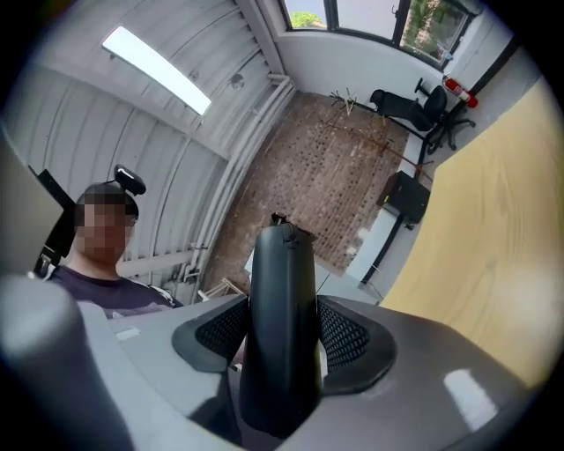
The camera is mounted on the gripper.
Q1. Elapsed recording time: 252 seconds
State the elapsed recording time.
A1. 252 seconds

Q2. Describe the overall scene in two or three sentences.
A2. A fisheye view shows a room with a brick wall, a white paneled ceiling with a bright light, and windows along one side. A person with a blurred face and a dark top is at the left, and a black office chair and a red fire extinguisher are on the far side. Dark gripper parts fill the foreground, with a light wood-coloured surface at the right.

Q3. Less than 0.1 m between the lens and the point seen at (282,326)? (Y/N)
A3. Y.

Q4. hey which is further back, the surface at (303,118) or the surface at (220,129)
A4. The surface at (303,118).

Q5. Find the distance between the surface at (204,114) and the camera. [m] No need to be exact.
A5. 1.3 m.

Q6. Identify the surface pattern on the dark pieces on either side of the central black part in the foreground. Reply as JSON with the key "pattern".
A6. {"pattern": "textured grid or mesh"}

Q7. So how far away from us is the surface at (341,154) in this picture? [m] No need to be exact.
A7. 1.8 m.

